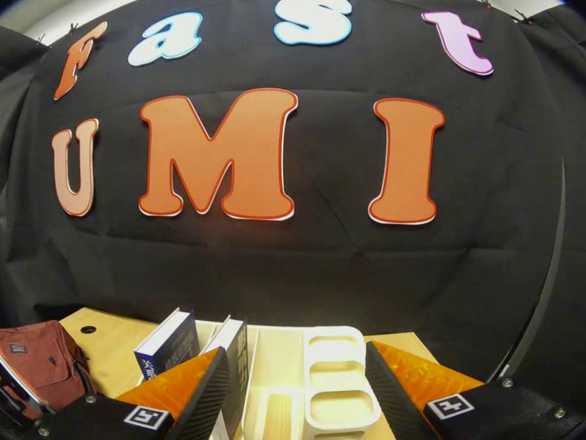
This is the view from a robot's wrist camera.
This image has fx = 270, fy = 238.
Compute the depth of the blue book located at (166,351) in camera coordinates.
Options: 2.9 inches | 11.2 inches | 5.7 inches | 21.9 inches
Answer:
11.2 inches
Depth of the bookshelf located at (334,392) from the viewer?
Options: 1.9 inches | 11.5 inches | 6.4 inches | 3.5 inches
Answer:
11.5 inches
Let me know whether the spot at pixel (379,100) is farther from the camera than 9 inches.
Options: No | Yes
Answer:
Yes
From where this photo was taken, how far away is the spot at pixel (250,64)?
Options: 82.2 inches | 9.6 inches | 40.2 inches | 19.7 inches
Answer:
19.7 inches
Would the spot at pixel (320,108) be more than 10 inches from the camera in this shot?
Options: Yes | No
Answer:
Yes
